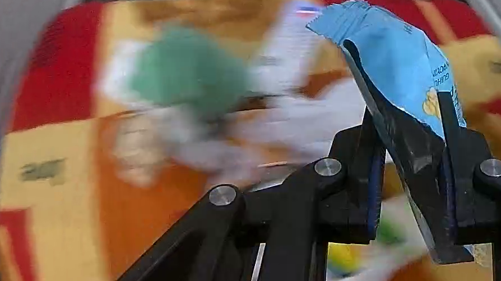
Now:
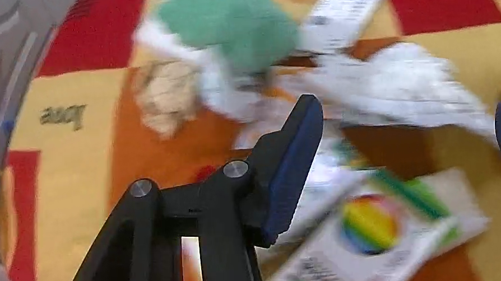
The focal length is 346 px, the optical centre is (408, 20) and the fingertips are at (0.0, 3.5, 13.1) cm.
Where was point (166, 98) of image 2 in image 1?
[138, 150]
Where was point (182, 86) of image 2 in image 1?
[152, 137]
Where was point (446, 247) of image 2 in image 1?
[406, 264]
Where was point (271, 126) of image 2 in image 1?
[234, 173]
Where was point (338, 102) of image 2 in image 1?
[295, 145]
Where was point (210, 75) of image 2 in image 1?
[176, 126]
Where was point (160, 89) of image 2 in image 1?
[132, 141]
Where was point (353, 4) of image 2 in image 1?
[301, 41]
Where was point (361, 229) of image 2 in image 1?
[336, 257]
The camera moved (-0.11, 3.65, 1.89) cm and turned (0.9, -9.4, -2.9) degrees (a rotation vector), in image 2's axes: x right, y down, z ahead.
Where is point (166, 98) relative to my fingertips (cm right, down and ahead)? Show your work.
Match in image 1: (138, 150)
Lens distortion: too large to triangulate
Estimated depth ≈ 19.0 cm
Right of the camera ≈ -16.6 cm
Down from the camera ≈ 5.3 cm
From the fingertips = (right, down, depth) - fingertips = (-16.6, 5.3, 19.0) - (0.0, 3.5, 13.1) = (-16.6, 1.8, 5.9) cm
Between the fingers? no
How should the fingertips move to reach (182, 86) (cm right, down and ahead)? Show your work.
Match in image 1: (152, 137)
Lens distortion: too large to triangulate
Estimated depth ≈ 20.2 cm
Right of the camera ≈ -15.8 cm
Down from the camera ≈ 4.6 cm
From the fingertips = (right, down, depth) - fingertips = (-15.8, 4.6, 20.2) - (0.0, 3.5, 13.1) = (-15.8, 1.1, 7.1) cm
Between the fingers? no
